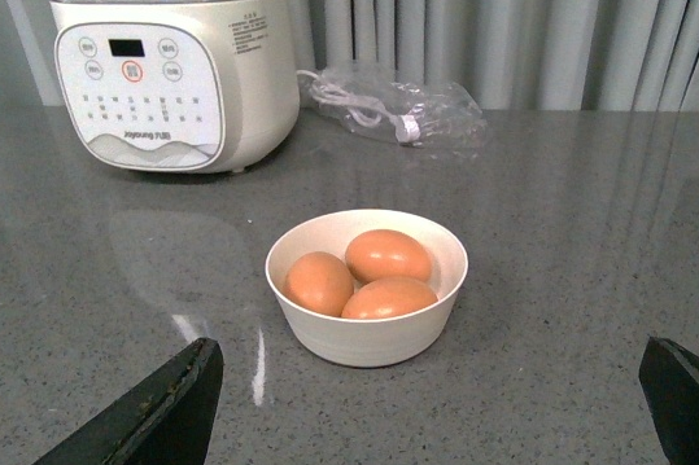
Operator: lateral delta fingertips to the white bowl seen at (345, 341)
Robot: Left 2.7 cm
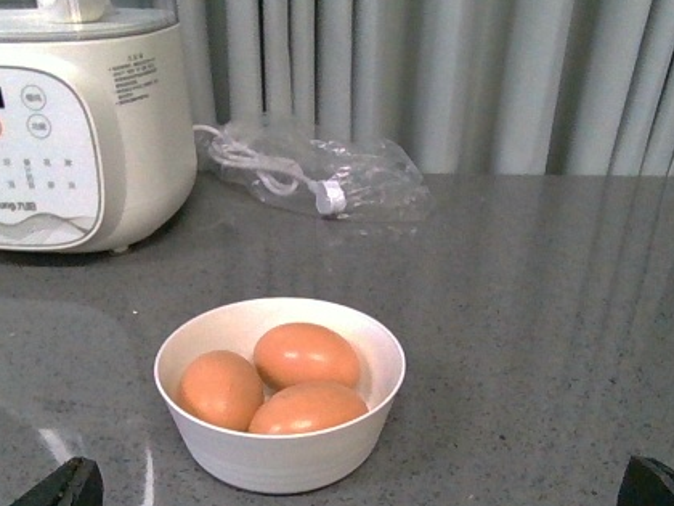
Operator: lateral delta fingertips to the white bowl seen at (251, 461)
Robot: Left 2.8 cm
